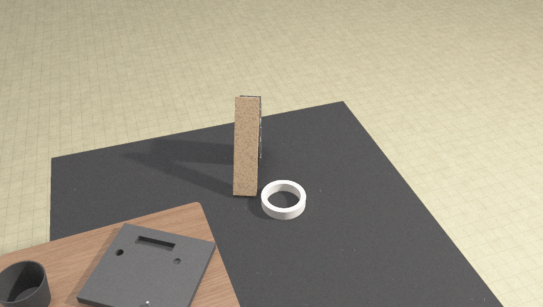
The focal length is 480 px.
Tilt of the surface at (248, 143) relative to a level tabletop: 59°
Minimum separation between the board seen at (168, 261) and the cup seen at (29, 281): 2 inches
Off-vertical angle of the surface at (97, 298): 89°
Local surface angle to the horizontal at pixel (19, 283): 82°
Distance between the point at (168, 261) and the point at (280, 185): 12 inches
